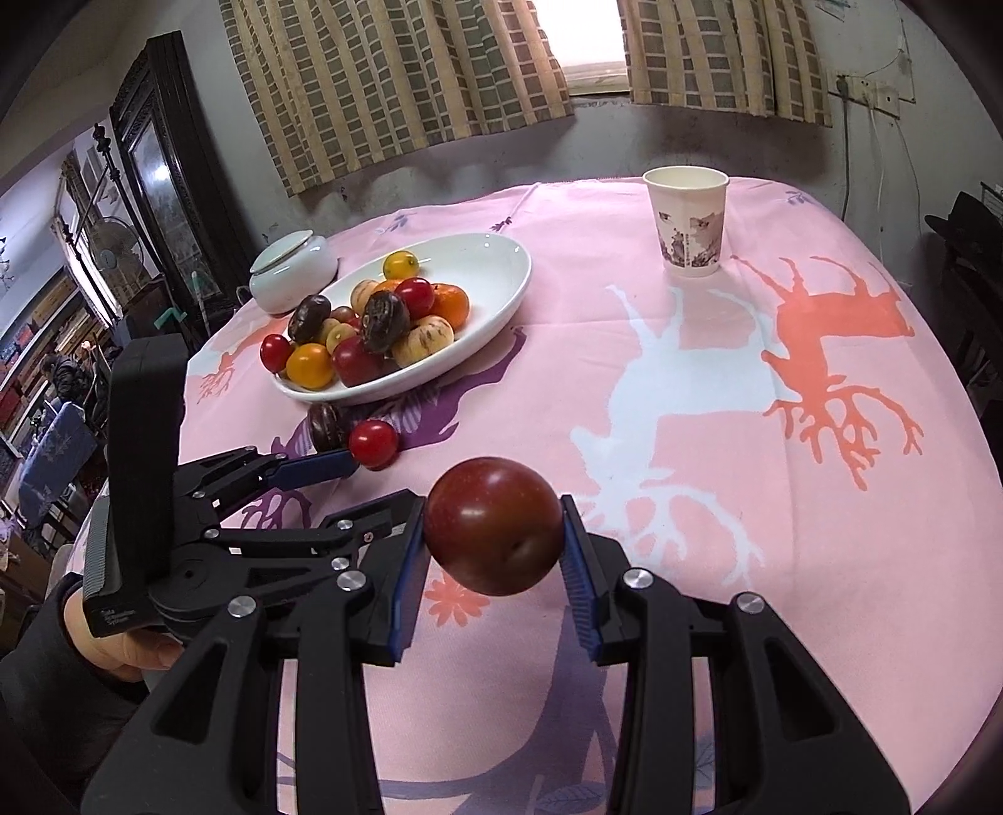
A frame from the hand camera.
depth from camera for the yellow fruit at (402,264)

Roughly 37.4 cm.

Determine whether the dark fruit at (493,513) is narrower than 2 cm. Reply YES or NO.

NO.

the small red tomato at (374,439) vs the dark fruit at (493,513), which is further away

The small red tomato.

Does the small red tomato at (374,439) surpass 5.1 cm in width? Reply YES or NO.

NO.

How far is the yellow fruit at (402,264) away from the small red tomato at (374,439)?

Roughly 23.0 cm.

